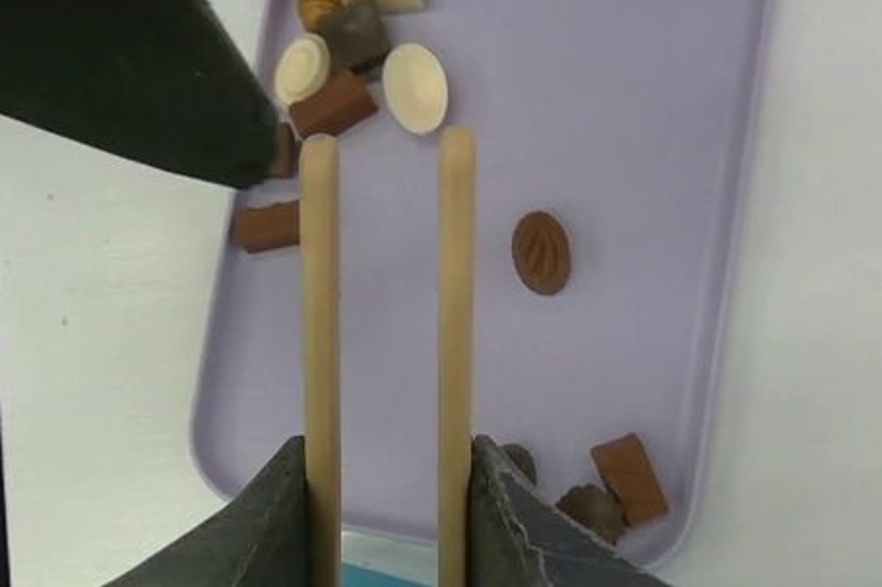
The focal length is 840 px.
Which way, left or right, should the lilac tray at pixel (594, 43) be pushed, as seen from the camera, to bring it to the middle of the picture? left
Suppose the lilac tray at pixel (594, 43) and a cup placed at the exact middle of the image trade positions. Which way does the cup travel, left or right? right
